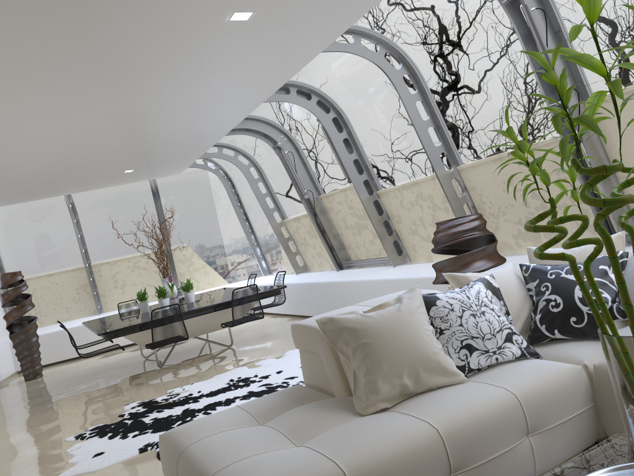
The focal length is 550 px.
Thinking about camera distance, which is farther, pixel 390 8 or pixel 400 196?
pixel 400 196

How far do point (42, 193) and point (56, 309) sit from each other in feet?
10.1

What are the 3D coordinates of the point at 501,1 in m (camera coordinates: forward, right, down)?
(4.14, 1.39, -1.78)

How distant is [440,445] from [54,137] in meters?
5.03

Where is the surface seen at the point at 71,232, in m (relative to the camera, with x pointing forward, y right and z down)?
(10.53, -4.71, -0.11)

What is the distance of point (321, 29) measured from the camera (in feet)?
14.0

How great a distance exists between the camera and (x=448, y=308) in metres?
2.95

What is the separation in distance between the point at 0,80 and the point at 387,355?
3342 mm

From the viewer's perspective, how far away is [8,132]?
515 centimetres

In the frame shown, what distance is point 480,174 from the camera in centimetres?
553

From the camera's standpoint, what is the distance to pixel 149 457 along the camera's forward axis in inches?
160

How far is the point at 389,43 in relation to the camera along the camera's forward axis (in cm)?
548

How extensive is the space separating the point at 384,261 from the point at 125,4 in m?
5.14

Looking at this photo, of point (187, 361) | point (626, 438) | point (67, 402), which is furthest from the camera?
point (187, 361)

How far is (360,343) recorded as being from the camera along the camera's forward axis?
8.95 ft

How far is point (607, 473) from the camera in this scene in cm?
173

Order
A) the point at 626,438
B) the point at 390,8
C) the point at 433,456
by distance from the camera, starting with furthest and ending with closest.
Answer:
1. the point at 390,8
2. the point at 433,456
3. the point at 626,438

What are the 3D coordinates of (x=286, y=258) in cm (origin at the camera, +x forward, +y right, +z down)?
(1059, -59, 39)

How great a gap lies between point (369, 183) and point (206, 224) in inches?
196

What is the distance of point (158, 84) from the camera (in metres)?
4.72

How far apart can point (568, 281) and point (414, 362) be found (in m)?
1.07

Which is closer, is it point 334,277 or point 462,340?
point 462,340

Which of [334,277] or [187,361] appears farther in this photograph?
[334,277]
